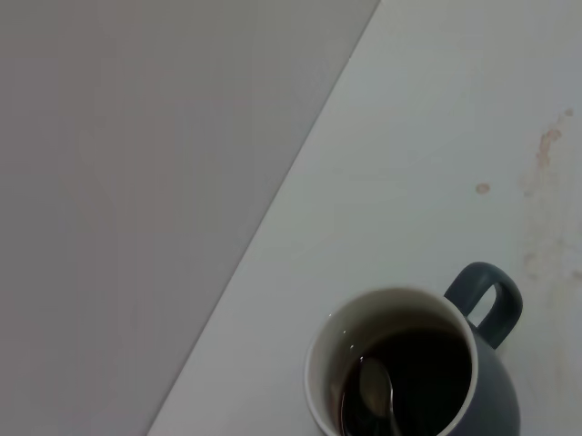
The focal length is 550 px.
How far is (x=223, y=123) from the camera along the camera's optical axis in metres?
0.405

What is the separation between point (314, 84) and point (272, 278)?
18.6cm

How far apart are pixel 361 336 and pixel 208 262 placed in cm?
16.0

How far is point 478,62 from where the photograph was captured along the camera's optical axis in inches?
17.94

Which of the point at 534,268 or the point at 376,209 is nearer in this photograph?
the point at 534,268

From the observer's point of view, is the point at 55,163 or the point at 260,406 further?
the point at 260,406

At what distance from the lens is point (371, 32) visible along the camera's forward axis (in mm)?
545

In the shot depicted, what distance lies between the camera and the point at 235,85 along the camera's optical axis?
0.410 meters

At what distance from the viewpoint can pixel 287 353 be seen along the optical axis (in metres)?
0.376

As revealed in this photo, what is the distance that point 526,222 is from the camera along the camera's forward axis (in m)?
0.352

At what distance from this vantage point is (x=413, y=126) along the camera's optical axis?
44.6cm

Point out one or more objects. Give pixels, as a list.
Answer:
- blue spoon (375, 391)

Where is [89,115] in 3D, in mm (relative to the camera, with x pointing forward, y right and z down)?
(312, -109, -59)

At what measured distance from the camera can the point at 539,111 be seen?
399mm

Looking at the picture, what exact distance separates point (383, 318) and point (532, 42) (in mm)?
284

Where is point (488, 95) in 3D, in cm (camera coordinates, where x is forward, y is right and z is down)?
(42.9, 15.7, -9.6)

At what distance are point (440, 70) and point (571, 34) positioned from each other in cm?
9.9

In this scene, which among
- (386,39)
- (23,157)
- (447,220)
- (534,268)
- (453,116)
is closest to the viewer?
(23,157)
